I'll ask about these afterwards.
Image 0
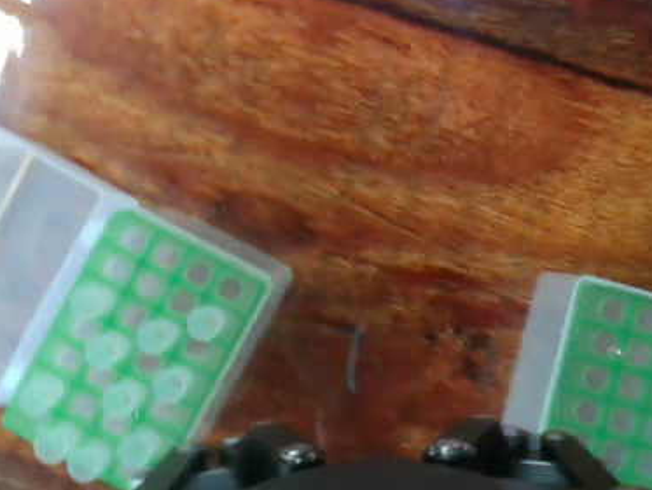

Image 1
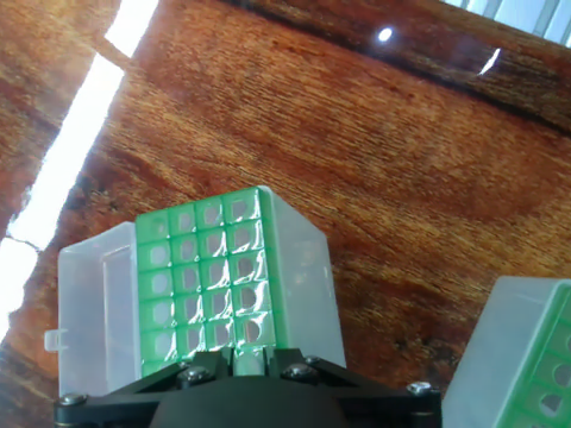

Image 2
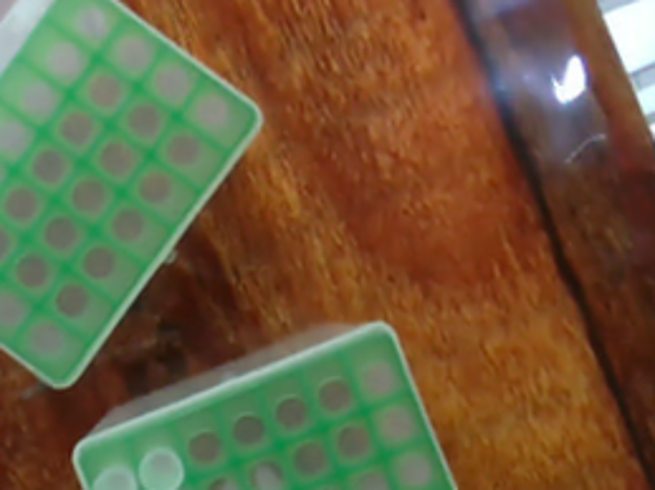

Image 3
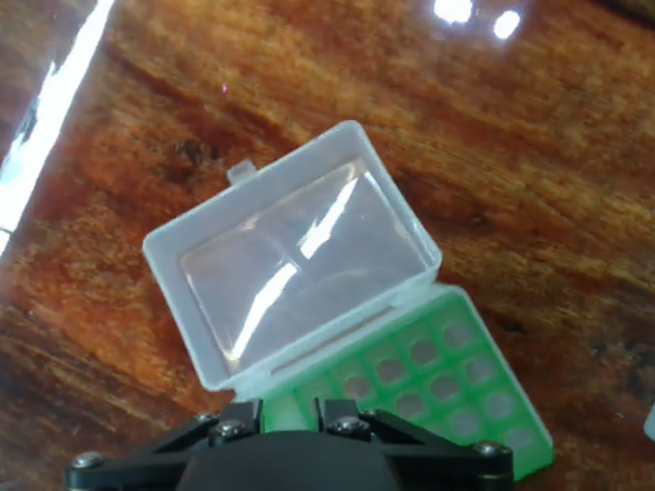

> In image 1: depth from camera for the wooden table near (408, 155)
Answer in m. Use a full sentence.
The wooden table near (408, 155) lies at roughly 0.429 m from the camera.
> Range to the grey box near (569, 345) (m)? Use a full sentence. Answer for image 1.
The range from the camera to the grey box near (569, 345) is 0.285 m.
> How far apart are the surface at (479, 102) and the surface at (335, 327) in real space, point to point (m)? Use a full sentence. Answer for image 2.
The actual distance between the surface at (479, 102) and the surface at (335, 327) is close to 0.126 m.
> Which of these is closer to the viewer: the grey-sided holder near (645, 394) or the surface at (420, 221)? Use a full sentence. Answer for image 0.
Out of the grey-sided holder near (645, 394) and the surface at (420, 221), closest to the camera is the grey-sided holder near (645, 394).
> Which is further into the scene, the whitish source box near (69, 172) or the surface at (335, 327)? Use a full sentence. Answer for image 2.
Comparing how far the whitish source box near (69, 172) and the surface at (335, 327) are from the camera, the farther is the surface at (335, 327).
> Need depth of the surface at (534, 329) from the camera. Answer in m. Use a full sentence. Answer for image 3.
The range from the camera to the surface at (534, 329) is 0.404 m.
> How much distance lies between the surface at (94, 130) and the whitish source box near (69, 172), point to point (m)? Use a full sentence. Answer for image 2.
The distance from the surface at (94, 130) to the whitish source box near (69, 172) is 0.018 m.
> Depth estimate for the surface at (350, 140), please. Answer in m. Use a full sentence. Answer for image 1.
Measured from the camera, the surface at (350, 140) is 0.434 m away.
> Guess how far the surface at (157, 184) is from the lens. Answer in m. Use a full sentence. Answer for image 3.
Measured from the camera, the surface at (157, 184) is 0.403 m away.
